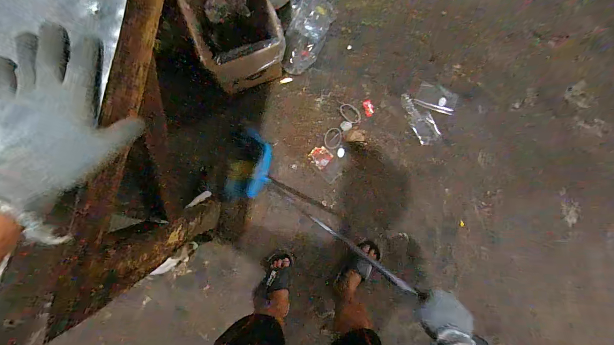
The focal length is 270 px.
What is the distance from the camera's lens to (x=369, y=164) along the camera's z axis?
1173 mm

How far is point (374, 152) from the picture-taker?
1168 mm

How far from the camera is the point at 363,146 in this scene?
3.872 feet

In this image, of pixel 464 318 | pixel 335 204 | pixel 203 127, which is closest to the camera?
pixel 464 318

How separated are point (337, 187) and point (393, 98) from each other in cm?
47.5

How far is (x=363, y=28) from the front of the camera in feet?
3.86

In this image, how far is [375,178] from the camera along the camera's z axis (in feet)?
3.79

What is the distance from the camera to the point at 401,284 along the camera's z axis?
62.8cm

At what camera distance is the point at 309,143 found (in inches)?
47.62

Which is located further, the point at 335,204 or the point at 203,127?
the point at 335,204

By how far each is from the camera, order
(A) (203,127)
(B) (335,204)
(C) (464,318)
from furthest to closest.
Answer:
(B) (335,204) → (A) (203,127) → (C) (464,318)

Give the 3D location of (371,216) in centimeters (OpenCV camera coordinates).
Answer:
(26.5, 18.0, 111.5)

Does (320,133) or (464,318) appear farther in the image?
(320,133)

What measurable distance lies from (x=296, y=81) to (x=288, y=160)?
33.8 cm

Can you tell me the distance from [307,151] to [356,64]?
0.46m

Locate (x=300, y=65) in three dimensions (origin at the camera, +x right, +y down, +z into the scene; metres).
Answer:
(-0.026, -0.448, 1.136)

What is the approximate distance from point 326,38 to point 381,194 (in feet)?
2.40

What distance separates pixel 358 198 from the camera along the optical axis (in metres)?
1.15

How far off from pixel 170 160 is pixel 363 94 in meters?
0.84

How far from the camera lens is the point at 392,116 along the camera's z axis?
126.6 centimetres

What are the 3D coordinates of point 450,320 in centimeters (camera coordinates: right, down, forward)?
(26.5, 27.3, 50.1)

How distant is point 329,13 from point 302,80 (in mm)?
303
